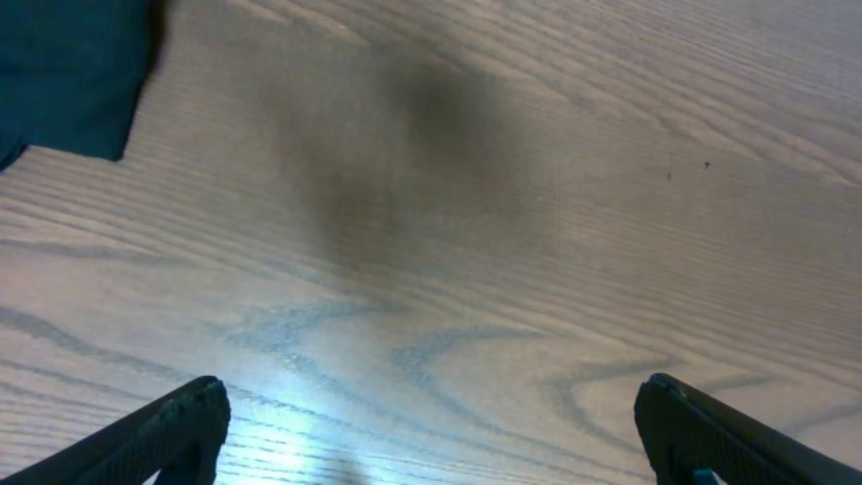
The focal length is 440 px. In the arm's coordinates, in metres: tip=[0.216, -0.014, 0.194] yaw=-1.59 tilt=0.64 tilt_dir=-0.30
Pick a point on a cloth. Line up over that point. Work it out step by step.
Cloth: at (73, 41)
Spot straight below the gripper: (371, 339)
Offset right in the image ≈ -0.182 m
Offset up in the image ≈ 0.174 m
Image right, in the arm's axes = (cos(yaw), sin(yaw)) = (cos(-1.59), sin(-1.59)) = (-0.019, -1.000)
Image up, in the arm's axes = (-sin(yaw), cos(yaw)) = (1.000, -0.019)
Move = offset right * image right + offset up * image up = -0.182 * (-0.019, -1.000) + 0.174 * (1.000, -0.019) = (0.177, 0.179) m
Target = tip + move = (0.216, -0.014) + (0.177, 0.179) = (0.393, 0.165) m
Length of the move = sqrt(0.177^2 + 0.179^2) = 0.252 m
Already lined up (within 0.02 m)? 0.252 >= 0.02, so no
